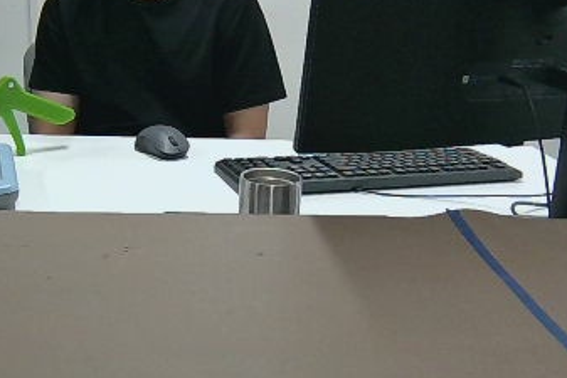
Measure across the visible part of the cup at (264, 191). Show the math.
Physical size ≈ 5.6 cm
Edges: (238, 191), (300, 191)
Size in pixels = 300 − 238 = 62 px
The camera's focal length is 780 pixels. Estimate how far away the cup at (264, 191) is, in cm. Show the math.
Depth = focal length × physical size / size in pixels = 780 × 5.6 / 62 = 70.5 cm
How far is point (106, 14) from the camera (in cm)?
143.2
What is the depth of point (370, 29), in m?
0.703
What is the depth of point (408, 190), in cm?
108.3
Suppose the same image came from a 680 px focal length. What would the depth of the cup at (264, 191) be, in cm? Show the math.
Depth = focal length × physical size / size in pixels = 680 × 5.6 / 62 = 61.4 cm
